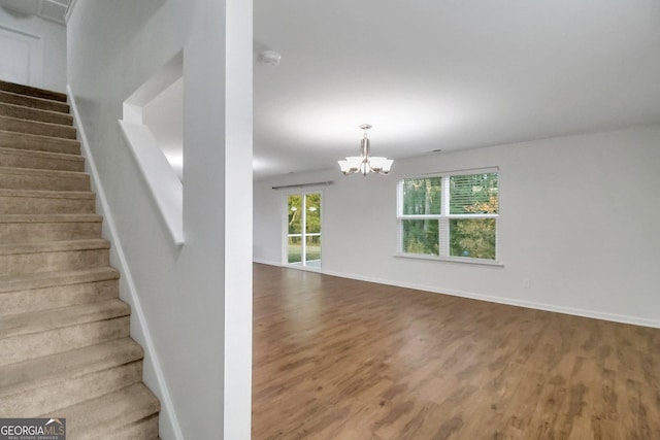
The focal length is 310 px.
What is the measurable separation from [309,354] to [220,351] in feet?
6.33

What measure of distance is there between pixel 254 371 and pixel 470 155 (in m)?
4.57

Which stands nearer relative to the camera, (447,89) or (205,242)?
(205,242)

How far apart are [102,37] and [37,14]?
3.53m

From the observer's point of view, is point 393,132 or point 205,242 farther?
point 393,132

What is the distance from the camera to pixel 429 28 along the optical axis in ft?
6.15

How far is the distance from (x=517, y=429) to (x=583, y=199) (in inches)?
141

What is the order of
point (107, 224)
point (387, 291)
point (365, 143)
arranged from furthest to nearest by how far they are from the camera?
point (387, 291), point (365, 143), point (107, 224)

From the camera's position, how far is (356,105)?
3.14m

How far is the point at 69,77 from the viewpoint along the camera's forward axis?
3168 millimetres

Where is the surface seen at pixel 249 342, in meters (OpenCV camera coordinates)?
(-0.30, 0.46, 1.15)

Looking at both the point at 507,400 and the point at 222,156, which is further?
the point at 507,400

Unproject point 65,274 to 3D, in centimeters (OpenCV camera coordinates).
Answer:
(-146, 30, 171)

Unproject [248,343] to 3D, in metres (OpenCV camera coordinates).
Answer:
(-0.30, 0.46, 1.14)

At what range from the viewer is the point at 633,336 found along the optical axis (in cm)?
345

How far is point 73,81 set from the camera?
118 inches

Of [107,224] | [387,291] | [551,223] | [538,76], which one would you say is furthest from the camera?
[387,291]

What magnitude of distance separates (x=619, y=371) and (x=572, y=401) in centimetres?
89

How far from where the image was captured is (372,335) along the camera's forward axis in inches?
133

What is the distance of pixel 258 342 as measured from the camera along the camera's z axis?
3.11 meters

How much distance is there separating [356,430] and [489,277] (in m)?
3.95

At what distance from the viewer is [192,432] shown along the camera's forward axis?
1248mm

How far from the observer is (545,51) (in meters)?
2.11
